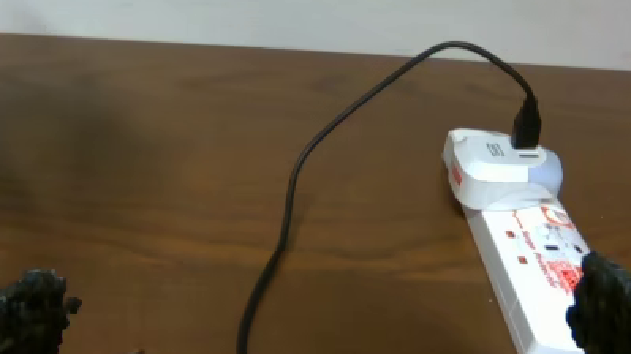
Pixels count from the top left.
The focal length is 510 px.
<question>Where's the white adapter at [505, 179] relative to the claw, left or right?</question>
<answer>right</answer>
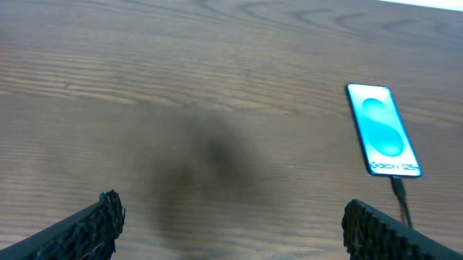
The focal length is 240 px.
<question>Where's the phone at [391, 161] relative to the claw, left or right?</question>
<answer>right</answer>
